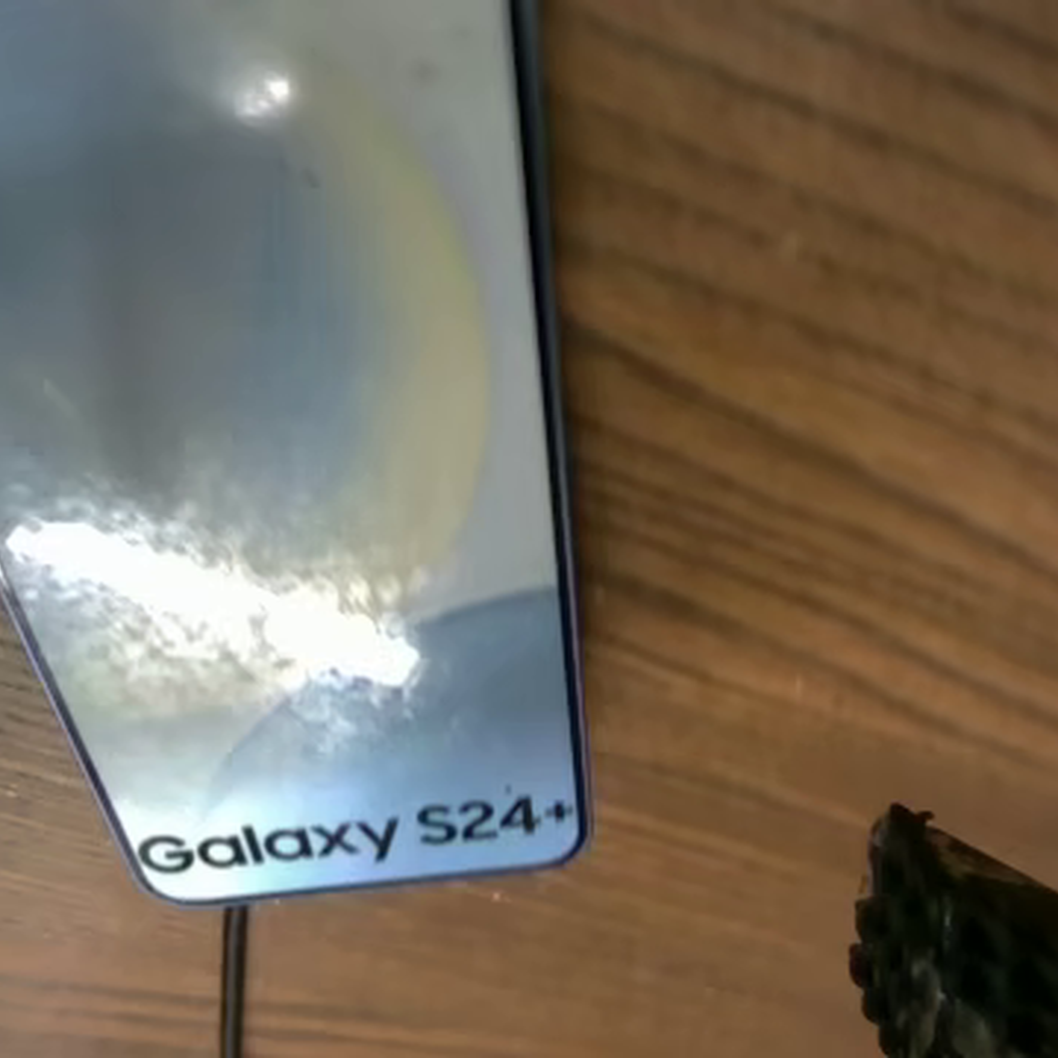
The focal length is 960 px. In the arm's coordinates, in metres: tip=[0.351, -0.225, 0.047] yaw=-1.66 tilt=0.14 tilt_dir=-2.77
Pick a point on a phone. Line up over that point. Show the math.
Phone: at (189, 201)
Where the gripper would land: (398, 621)
Gap right in the image: about -0.022 m
Gap up in the image: about 0.054 m
Image right, in the arm's axes = (cos(yaw), sin(yaw)) = (cos(-1.66), sin(-1.66)) = (-0.089, -0.996)
Image up, in the arm's axes = (-sin(yaw), cos(yaw)) = (0.996, -0.089)
Move = gap right * image right + gap up * image up = -0.022 * (-0.089, -0.996) + 0.054 * (0.996, -0.089) = (0.056, 0.017) m
New position = tip + move = (0.351, -0.225) + (0.056, 0.017) = (0.407, -0.208) m
Distance to move = sqrt(0.056^2 + 0.017^2) = 0.059 m
Lined up to begin with (within 0.02 m)? 0.059 >= 0.02, so no
